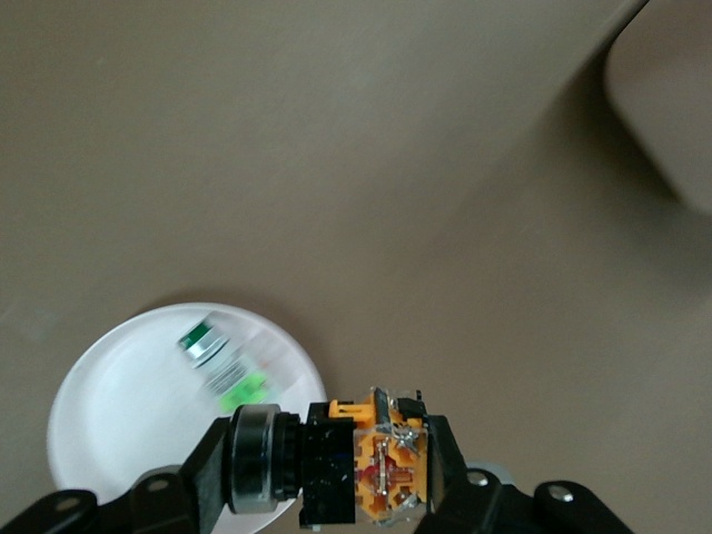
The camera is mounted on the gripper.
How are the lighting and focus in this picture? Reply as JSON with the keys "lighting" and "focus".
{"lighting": "dim and soft, with gentle shadows", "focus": "slightly soft overall"}

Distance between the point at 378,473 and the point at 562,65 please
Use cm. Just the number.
36.8

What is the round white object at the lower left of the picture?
It looks like a white plate or shallow dish.

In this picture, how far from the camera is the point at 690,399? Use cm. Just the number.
42.8

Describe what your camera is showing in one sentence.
A small clear vial with a green cap lies on a round white plate on a plain greyish-brown surface, with black gripper parts and an orange mechanism in a clear housing in front of it along the bottom.

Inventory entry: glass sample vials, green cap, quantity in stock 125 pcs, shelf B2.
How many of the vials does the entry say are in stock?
125 pcs

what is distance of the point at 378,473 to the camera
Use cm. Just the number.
13.5

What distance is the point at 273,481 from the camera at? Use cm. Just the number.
13.6

